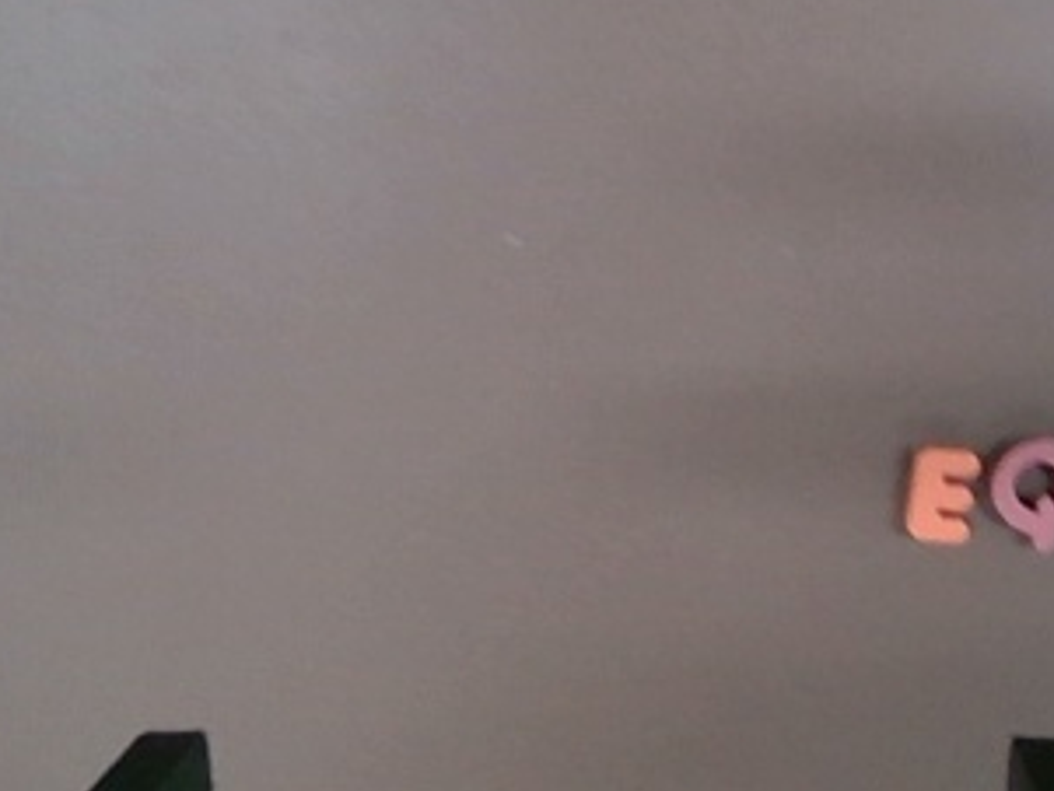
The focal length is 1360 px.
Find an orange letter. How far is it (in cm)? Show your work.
Location: (943, 470)
Opposite edges: (933, 544), (947, 451)
Apparent span = sqrt((947 - 933)**2 + (544 - 451)**2) = 94 px
Physical span ~ 3.2 cm
Distance = focal length * physical span / apparent span = 1360 * 3.2 / 94 = 46.3 cm
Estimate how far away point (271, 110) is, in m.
0.429
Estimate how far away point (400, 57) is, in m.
0.430
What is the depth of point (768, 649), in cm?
47.0
